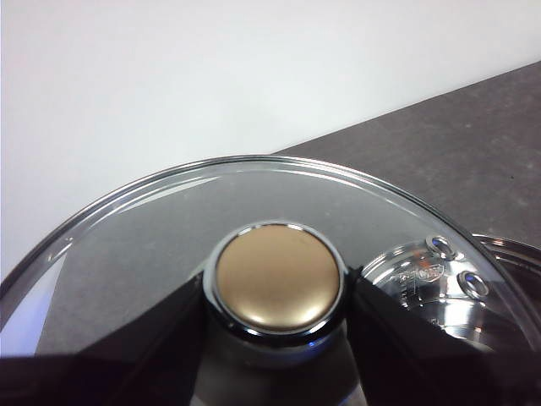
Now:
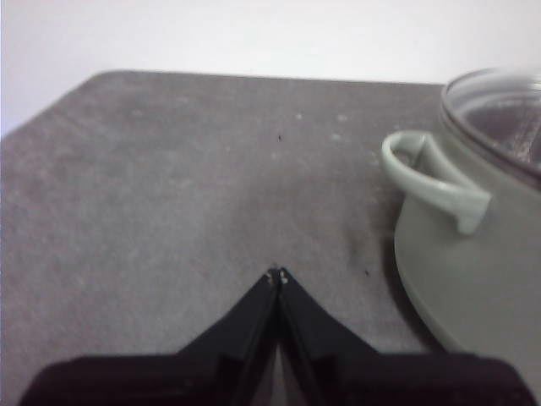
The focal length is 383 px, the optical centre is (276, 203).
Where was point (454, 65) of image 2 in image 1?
[365, 115]
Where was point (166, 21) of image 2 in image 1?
[113, 181]
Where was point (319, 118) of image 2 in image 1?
hidden
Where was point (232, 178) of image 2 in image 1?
hidden
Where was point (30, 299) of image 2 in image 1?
out of view
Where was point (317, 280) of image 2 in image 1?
out of view
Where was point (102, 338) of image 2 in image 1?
out of view
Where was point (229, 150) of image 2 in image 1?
hidden
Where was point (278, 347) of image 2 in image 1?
on the gripper
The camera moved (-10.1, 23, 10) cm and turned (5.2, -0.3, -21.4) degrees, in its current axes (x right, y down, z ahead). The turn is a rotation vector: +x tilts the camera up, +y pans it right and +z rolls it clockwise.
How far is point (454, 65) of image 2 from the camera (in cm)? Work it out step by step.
In image 1: (365, 115)
Lens distortion: small
Corrected for the turn = (365, 115) rotated by (-5.2, 0.3, 21.4) degrees = (385, 188)
Shift in y = 188 - 65 = 123 px
Pixels from centre = 188 - 203 = -15 px
Depth = (focal length × move down - pixels from centre × move ahead) / shift = (383 × 23 - (-15) × 10) / 123 = (8809 - (-150)) / 123 = 8959 / 123 = 72.8 cm
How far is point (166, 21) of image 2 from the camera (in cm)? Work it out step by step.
In image 1: (113, 181)
Lens distortion: small
Corrected for the turn = (113, 181) rotated by (-5.2, 0.3, 21.4) degrees = (129, 158)
Shift in y = 158 - 21 = 137 px
Pixels from centre = 158 - 203 = -45 px
Depth = (focal length × move down - pixels from centre × move ahead) / shift = (383 × 23 - (-45) × 10) / 137 = (8809 - (-450)) / 137 = 9259 / 137 = 67.6 cm
